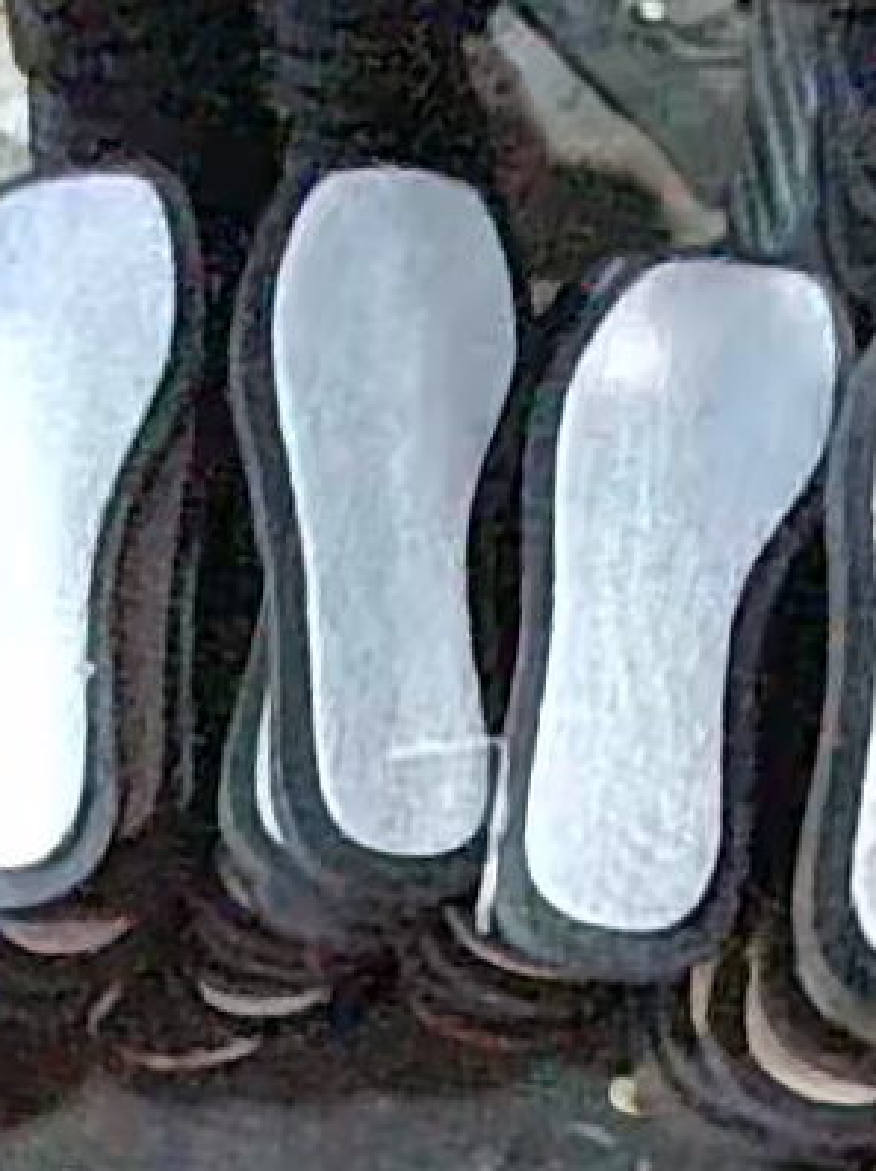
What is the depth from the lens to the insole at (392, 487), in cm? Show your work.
Edges: (374, 166), (374, 897)
Physical span across the view ≈ 21.0 cm
Span in the image = 897 − 166 = 731 px
Focal length ≈ 1940 px
Depth = focal length × physical span / span in the image = 1940 × 21.0 / 731 = 55.7 cm
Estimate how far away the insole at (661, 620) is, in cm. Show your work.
Edges: (716, 255), (575, 976)
Physical span across the view ≈ 20.6 cm
Span in the image = √((716 − 575)² + (976 − 255)²) = 735 px
Depth = focal length × physical span / span in the image = 1940 × 20.6 / 735 = 54.4 cm
